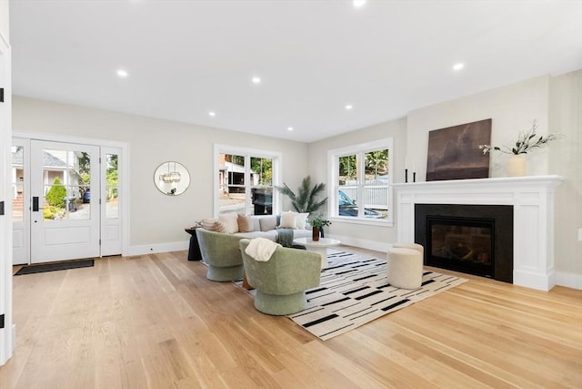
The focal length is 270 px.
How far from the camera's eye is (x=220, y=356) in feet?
6.52

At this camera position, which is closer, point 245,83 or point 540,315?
point 540,315

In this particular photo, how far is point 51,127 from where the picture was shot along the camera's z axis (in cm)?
464

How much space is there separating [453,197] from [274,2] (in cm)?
375

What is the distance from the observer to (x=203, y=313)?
270 cm

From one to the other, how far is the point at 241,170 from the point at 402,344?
17.9ft

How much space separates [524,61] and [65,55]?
17.6 feet

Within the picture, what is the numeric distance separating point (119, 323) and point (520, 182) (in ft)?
16.1

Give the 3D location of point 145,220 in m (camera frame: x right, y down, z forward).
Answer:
(-2.91, 0.51, 5.43)

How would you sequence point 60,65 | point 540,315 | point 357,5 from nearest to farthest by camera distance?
point 357,5, point 540,315, point 60,65

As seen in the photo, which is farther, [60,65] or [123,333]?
[60,65]

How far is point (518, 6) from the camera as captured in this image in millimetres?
2303

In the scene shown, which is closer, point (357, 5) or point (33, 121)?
point (357, 5)

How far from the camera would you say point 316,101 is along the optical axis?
455cm

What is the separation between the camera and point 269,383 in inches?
67.1

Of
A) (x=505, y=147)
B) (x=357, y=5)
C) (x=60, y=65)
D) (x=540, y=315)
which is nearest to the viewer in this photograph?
(x=357, y=5)

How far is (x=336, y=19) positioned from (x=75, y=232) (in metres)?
5.42

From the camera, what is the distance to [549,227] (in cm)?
348

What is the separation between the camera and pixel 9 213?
199cm

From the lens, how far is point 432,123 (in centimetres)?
473

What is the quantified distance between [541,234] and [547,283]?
61 centimetres

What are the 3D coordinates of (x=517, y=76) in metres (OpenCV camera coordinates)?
(3.05, -1.58, 3.64)

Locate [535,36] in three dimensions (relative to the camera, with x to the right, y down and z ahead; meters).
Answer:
(2.47, -1.59, 2.73)
